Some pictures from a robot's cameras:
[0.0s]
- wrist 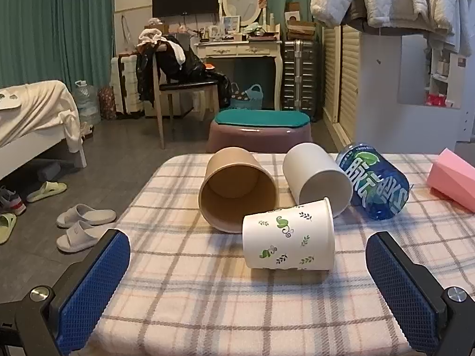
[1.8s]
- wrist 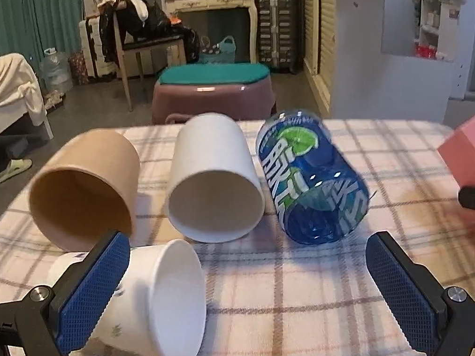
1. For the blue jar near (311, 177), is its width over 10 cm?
No.
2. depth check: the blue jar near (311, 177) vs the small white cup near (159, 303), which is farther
The blue jar.
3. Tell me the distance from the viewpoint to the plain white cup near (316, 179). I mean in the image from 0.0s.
~32.9 cm.
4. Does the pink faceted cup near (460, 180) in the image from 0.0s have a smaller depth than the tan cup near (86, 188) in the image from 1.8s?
No.
